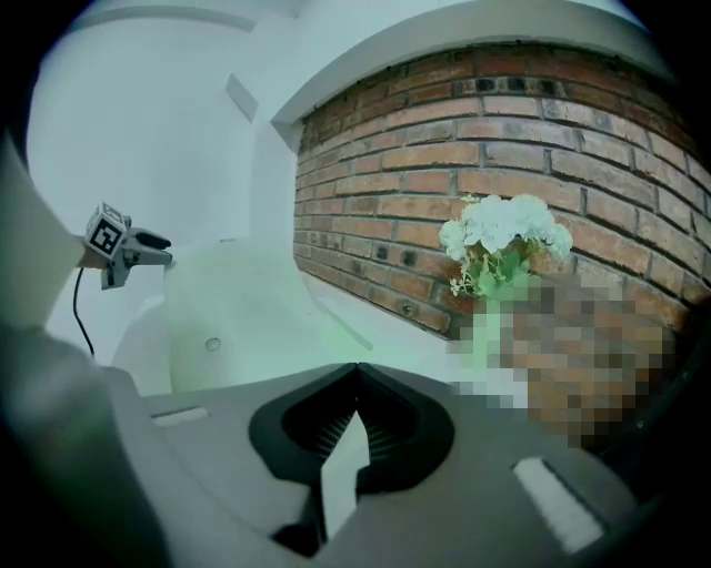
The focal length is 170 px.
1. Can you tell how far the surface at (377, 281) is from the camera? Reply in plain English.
From the viewpoint of this photo, the surface at (377, 281) is 44.9 cm away.
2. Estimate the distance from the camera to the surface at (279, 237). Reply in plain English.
The surface at (279, 237) lies at roughly 71.6 cm from the camera.
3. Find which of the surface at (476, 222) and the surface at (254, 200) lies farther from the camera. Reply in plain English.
Between the surface at (254, 200) and the surface at (476, 222), the one that lies farther from the camera is the surface at (254, 200).
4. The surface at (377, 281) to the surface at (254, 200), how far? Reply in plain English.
As the crow flies, the surface at (377, 281) to the surface at (254, 200) is 61.1 cm.
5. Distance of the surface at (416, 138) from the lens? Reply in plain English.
The image puts the surface at (416, 138) at a depth of 30.0 cm.
